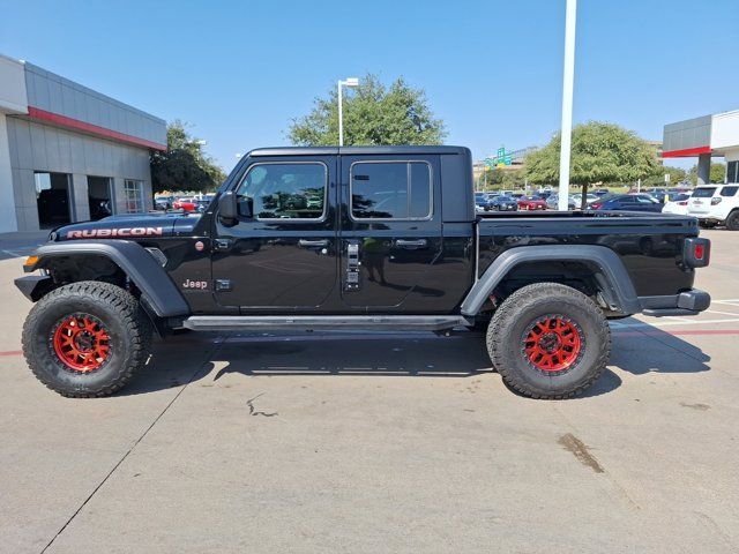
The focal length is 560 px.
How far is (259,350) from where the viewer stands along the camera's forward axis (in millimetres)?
5969

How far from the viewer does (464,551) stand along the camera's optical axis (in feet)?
8.63

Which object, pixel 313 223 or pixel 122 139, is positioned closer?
pixel 313 223

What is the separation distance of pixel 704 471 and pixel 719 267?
414 inches

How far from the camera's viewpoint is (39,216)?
26.9 meters

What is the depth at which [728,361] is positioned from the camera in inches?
217

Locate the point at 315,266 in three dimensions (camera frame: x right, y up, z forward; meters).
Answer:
(-0.44, 0.09, 4.59)

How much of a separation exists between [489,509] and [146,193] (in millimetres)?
37722

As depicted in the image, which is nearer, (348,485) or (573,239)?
(348,485)

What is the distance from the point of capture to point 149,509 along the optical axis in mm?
2975

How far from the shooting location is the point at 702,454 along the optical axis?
359 cm

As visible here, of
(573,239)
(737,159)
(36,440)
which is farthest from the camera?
(737,159)

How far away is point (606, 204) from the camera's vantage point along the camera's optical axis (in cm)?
2695

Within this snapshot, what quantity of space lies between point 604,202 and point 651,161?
913 centimetres

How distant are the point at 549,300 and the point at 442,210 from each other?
111cm

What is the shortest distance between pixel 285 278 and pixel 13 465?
223 centimetres

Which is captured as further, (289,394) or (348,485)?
(289,394)

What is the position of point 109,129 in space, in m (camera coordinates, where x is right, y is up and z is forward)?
(-13.72, 7.76, 29.48)

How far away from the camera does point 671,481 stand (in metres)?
3.25

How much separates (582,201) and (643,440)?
116 ft

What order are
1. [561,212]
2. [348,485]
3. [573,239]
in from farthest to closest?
[561,212]
[573,239]
[348,485]

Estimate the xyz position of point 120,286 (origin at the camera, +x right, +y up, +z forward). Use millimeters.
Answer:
(-2193, -86, 4930)

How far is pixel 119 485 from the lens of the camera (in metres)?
3.22
